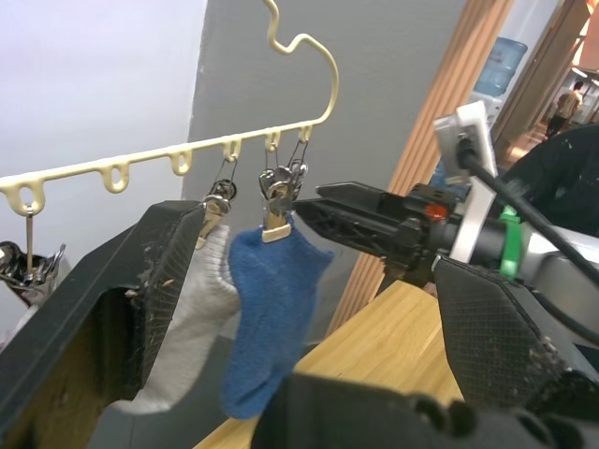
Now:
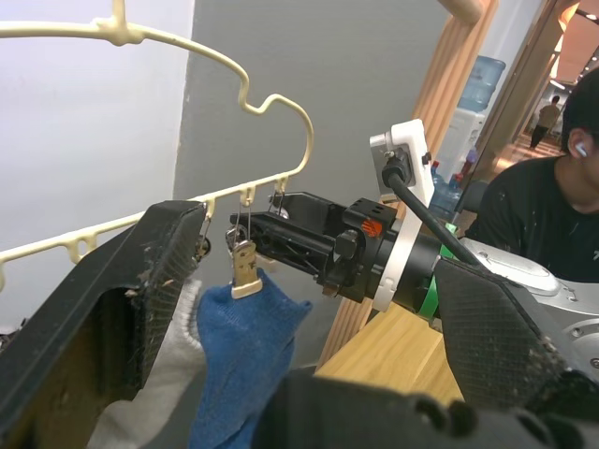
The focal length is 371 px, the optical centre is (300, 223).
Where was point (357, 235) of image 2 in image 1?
moved
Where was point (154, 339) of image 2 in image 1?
on the gripper
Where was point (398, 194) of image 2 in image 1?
moved
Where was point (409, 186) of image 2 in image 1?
moved
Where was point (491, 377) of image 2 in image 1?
on the gripper
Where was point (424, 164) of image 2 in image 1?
moved
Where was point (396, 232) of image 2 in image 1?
moved
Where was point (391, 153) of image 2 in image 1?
moved
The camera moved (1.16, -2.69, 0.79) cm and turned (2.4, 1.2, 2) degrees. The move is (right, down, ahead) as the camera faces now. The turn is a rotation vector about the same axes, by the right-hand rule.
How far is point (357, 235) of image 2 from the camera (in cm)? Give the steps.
Match in image 1: it moved, so can't triangulate
Depth ≈ 21.8 cm
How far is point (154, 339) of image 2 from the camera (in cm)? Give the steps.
Match in image 1: it moves with the camera, so can't triangulate
Depth ≈ 7.3 cm
